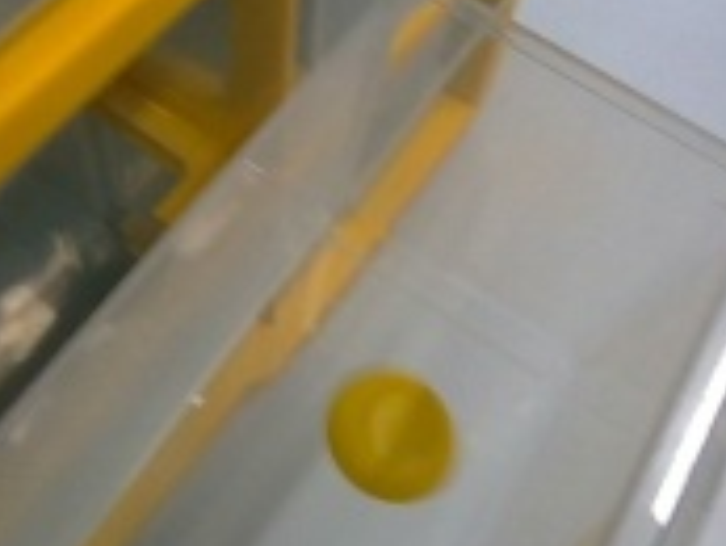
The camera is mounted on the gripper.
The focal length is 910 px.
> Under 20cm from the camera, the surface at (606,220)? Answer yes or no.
yes
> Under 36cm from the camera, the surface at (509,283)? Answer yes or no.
yes
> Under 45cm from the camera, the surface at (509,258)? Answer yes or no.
yes
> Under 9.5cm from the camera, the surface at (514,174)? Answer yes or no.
no
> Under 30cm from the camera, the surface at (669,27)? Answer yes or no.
no
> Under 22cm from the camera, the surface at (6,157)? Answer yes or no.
yes
